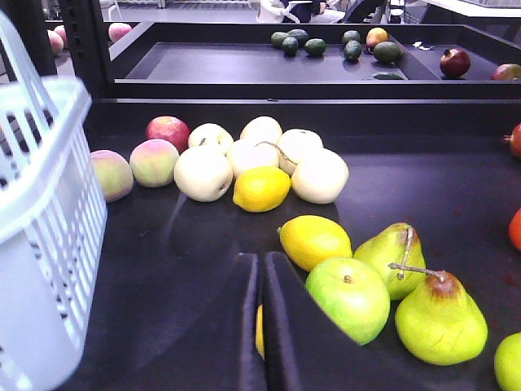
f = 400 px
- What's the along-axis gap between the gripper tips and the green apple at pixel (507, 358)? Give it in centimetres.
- 16.1 cm
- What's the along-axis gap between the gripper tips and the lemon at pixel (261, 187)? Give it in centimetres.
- 41.8 cm
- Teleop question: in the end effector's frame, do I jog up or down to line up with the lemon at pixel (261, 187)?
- down
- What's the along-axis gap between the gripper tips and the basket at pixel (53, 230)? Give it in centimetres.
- 14.4 cm
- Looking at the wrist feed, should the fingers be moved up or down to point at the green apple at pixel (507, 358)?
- down
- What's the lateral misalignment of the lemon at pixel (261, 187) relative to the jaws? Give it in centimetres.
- right by 0.8 cm
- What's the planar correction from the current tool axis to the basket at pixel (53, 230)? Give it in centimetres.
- left by 13.7 cm, then down by 5.6 cm
